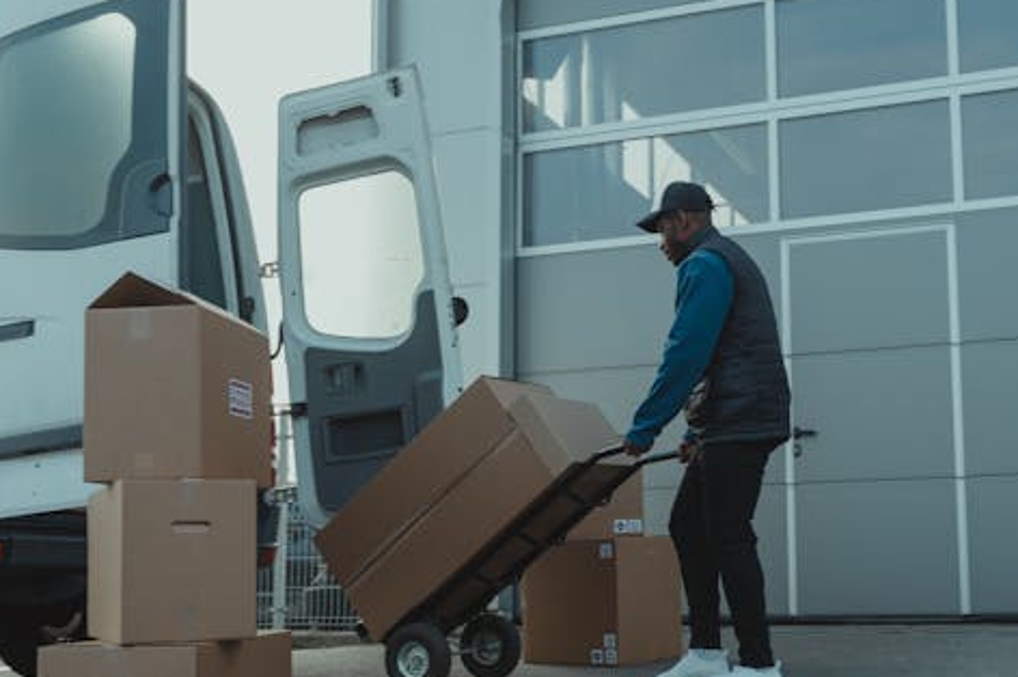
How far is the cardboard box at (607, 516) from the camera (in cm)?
544.1
